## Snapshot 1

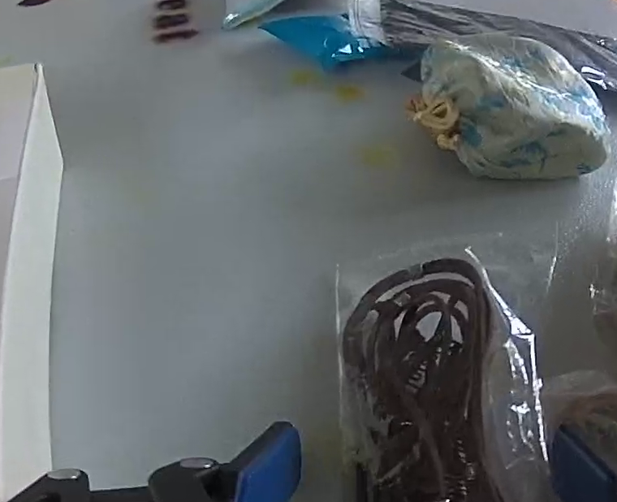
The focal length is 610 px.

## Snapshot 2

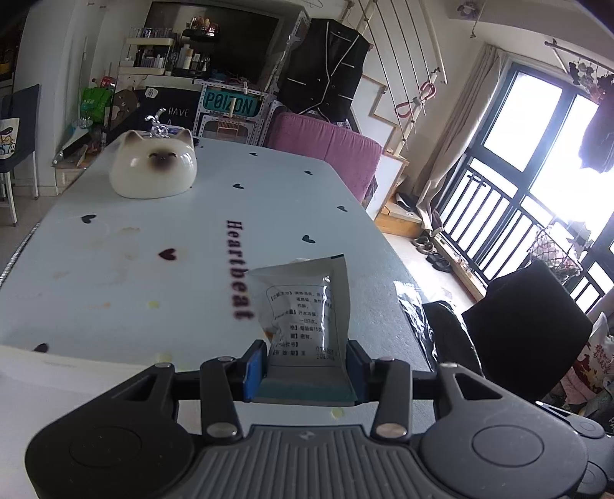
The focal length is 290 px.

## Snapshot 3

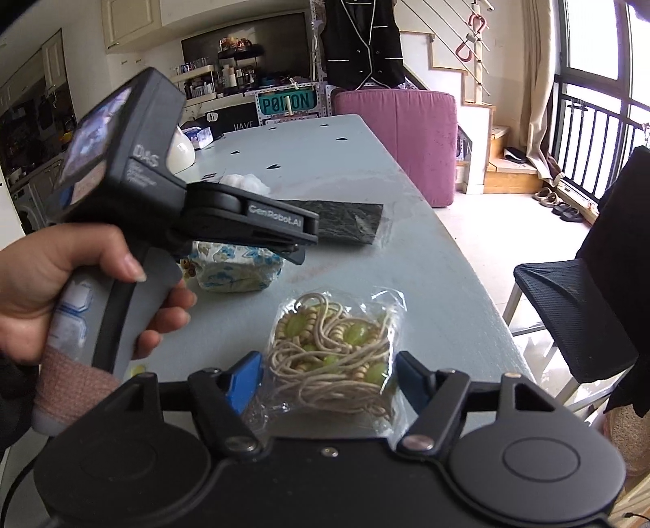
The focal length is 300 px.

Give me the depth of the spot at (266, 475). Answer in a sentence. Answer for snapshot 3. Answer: The spot at (266, 475) appears at a camera distance of 5.1 cm.
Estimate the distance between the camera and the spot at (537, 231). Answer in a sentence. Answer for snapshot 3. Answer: Judging by eye, the spot at (537, 231) is 160.1 cm from the camera.
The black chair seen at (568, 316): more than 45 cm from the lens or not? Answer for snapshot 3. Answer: Yes.
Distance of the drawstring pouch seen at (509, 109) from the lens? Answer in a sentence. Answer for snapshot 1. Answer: From where the picture was taken, the drawstring pouch seen at (509, 109) is about 22.2 cm away.
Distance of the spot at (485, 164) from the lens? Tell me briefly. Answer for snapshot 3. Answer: The depth of the spot at (485, 164) is 187.6 cm.
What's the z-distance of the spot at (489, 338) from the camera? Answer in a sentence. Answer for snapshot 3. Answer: Relative to the camera, the spot at (489, 338) sits at a depth of 18.4 cm.
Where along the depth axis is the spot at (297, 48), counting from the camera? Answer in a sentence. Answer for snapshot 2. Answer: In camera coordinates, the spot at (297, 48) has a depth of 125.5 cm.
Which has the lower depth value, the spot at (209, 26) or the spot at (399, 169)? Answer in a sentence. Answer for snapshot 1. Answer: Weighing the spot at (209, 26) against the spot at (399, 169) for camera distance, the nearer is the spot at (399, 169).
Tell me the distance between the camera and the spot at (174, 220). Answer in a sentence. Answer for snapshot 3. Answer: The image puts the spot at (174, 220) at a depth of 13.3 cm.
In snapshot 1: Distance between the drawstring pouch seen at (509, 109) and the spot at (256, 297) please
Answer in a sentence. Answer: Between the drawstring pouch seen at (509, 109) and the spot at (256, 297), the distance is 12.0 cm.
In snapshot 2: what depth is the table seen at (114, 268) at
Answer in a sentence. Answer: The camera is separated from the table seen at (114, 268) by 31.2 cm.
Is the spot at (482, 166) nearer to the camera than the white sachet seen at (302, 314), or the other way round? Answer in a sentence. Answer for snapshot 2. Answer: For the white sachet seen at (302, 314) versus the spot at (482, 166), closer to the camera is the white sachet seen at (302, 314).
